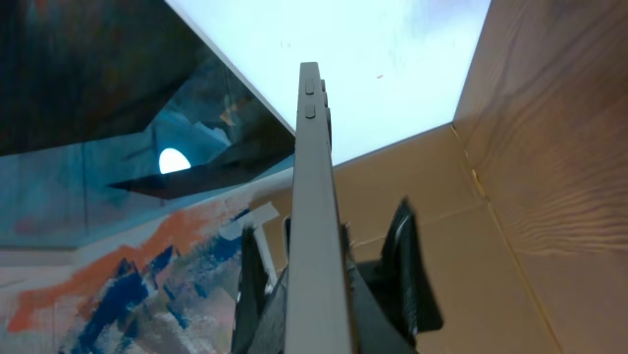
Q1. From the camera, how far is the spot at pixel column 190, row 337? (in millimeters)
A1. 898mm

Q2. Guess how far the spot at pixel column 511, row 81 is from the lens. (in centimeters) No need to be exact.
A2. 46cm

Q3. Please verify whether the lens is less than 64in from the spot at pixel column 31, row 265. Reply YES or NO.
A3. YES

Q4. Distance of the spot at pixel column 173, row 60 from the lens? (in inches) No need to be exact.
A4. 17in

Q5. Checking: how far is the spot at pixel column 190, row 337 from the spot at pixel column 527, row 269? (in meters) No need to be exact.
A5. 0.87m

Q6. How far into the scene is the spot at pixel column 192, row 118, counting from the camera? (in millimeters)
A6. 566mm

